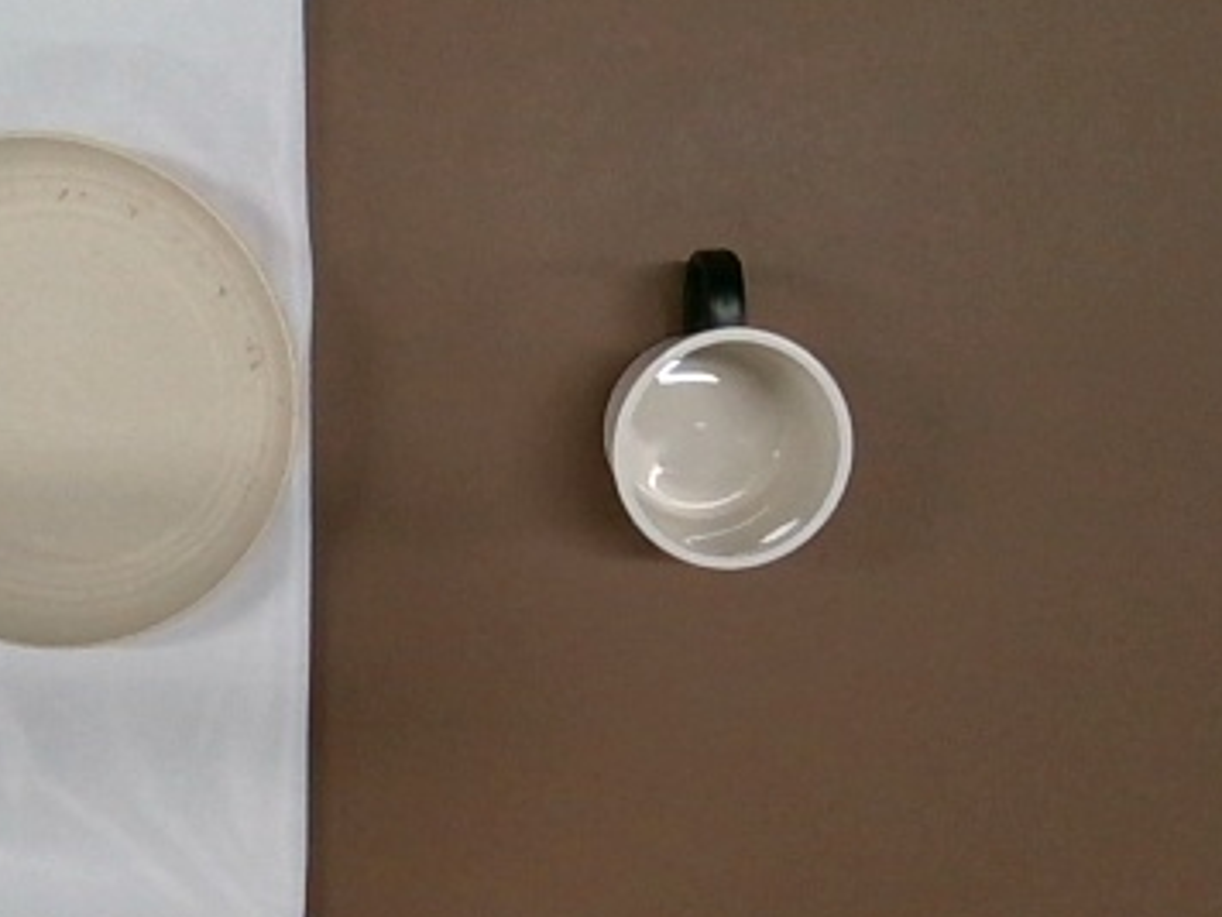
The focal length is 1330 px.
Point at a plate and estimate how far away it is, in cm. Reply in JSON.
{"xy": [39, 355], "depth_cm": 60.2}
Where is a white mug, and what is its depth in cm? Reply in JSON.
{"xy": [725, 424], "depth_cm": 60.6}
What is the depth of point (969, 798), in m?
0.647
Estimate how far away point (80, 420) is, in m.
0.607
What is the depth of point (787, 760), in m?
0.645
